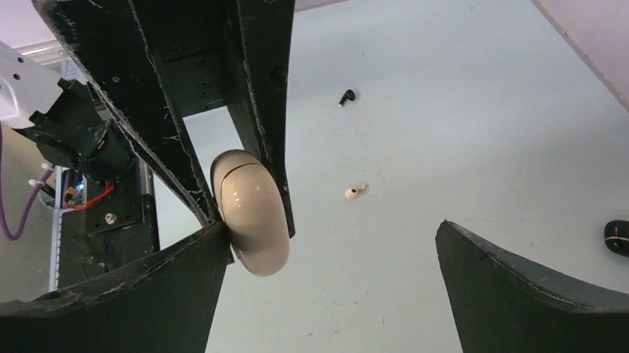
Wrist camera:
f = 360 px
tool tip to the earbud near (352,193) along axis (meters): 0.22
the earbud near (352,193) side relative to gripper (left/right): right
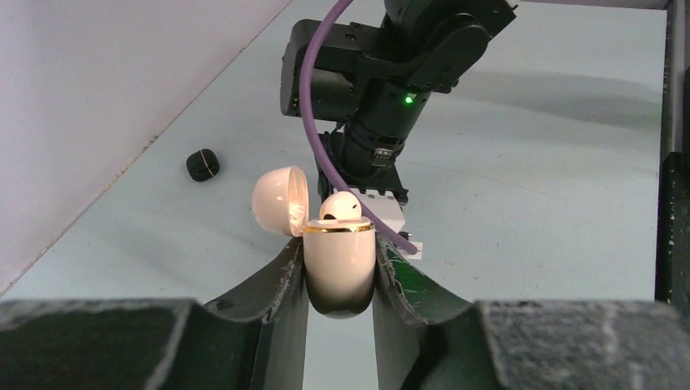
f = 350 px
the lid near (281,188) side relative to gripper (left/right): left
